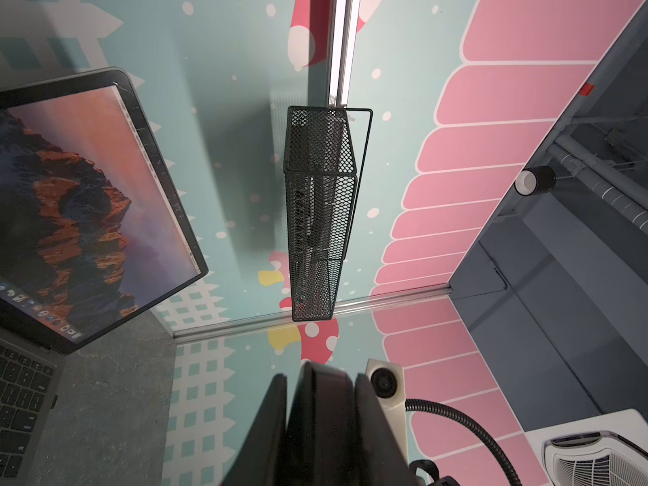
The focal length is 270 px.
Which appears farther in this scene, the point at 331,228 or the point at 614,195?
the point at 614,195

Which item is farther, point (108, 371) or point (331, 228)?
point (108, 371)

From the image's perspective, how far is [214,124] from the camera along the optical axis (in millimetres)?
411

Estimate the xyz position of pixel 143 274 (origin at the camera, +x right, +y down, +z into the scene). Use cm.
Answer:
(-24.5, 3.9, 36.1)

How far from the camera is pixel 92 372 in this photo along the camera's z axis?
421mm

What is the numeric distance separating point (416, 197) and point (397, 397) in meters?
0.513

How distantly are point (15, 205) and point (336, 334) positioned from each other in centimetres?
80.8

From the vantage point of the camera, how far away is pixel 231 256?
2.115 feet

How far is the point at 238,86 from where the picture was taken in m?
0.381

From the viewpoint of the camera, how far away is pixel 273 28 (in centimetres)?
34.1

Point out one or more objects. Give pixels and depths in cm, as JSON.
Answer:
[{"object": "black mouse", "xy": [320, 421], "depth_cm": 7.1}]

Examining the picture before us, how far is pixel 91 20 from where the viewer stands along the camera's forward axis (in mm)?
290

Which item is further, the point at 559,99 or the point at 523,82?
the point at 559,99

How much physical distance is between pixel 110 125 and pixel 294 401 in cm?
27.9

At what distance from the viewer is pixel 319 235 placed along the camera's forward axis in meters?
0.383

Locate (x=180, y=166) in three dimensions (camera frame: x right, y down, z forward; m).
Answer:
(-0.241, -0.121, 0.446)

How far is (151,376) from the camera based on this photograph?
61.5cm

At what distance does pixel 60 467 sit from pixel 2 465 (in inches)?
4.08
